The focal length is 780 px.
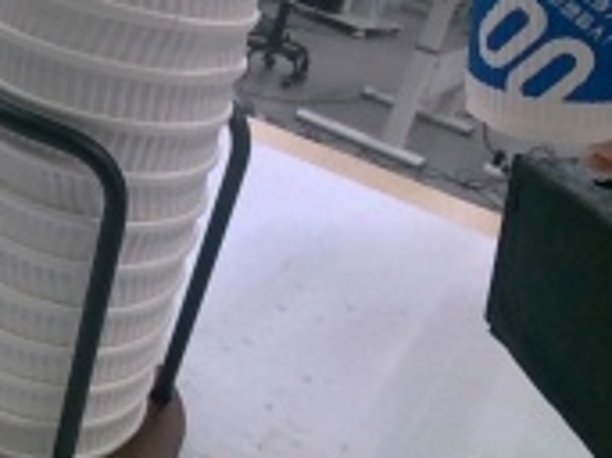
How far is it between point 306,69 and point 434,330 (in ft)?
10.354

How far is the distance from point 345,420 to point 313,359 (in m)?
0.040

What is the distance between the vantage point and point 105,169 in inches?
7.40

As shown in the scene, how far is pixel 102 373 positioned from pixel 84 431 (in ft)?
0.074

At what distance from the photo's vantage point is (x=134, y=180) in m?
0.202

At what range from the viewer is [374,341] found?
1.336 ft

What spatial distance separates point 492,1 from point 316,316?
0.181 metres

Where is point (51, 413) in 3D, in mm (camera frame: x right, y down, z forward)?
(-78, 57, 231)

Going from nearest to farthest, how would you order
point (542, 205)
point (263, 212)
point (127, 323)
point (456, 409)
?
1. point (542, 205)
2. point (127, 323)
3. point (456, 409)
4. point (263, 212)

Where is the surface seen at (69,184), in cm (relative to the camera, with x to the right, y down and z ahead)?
(-6.2, -1.2, 19.8)

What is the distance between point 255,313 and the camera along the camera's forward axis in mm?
392

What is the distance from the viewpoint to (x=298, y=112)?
9.783 ft

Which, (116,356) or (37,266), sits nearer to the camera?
(37,266)

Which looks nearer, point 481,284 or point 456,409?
point 456,409

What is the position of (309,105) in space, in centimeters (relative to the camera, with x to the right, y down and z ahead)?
(0.2, -48.8, 312.5)

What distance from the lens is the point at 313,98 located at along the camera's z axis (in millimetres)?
3237

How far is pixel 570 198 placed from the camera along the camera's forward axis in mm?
94

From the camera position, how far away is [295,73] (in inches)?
134.15

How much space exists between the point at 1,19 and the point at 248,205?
326mm

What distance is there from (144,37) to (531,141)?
0.578 ft

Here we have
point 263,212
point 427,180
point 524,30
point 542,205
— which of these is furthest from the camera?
point 427,180

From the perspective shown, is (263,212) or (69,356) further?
(263,212)

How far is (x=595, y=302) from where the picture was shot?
0.090 metres
